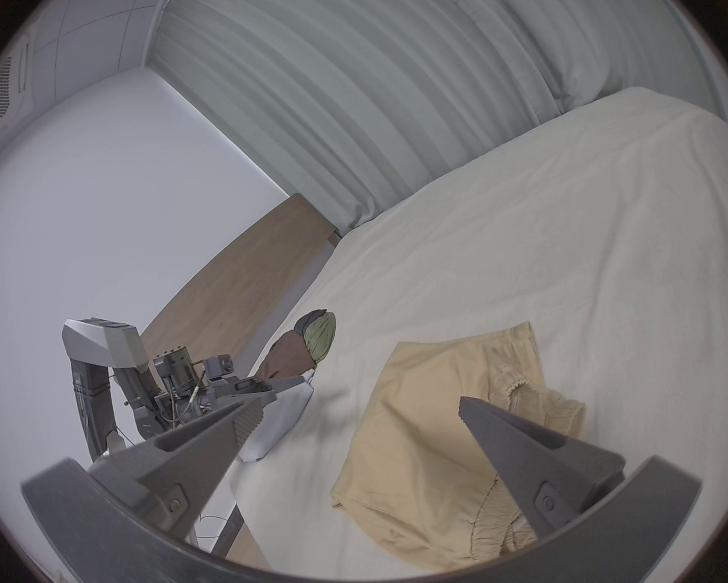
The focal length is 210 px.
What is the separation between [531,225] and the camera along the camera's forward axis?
332 millimetres

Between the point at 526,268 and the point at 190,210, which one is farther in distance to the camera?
the point at 190,210

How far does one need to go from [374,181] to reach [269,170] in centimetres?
74.3

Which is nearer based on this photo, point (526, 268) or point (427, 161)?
point (526, 268)

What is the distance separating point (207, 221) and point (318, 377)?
3.599ft

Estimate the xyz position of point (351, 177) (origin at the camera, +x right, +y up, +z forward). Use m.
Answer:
(-0.074, 0.705, 1.221)

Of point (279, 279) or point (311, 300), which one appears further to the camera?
point (279, 279)

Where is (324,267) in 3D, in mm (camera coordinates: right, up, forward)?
(-234, 139, 1234)

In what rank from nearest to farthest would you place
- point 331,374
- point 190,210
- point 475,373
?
1. point 475,373
2. point 331,374
3. point 190,210

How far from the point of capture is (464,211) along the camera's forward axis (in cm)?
56.0

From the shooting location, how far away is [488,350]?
232mm

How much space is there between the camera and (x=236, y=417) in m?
0.067

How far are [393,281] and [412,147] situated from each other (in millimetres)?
857

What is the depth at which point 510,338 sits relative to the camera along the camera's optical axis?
0.220m

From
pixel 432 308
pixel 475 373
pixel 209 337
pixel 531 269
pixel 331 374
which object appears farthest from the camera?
pixel 209 337

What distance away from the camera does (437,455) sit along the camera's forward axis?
18.2cm

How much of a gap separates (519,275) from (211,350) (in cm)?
109.6

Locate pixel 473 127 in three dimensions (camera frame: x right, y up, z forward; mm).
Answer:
(513, 762, 772)

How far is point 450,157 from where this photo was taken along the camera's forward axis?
3.048 ft

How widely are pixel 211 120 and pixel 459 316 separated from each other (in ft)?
6.326

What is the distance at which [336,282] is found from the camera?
2.928 ft

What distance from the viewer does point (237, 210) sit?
1.135 metres

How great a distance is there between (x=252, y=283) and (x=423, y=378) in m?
1.026
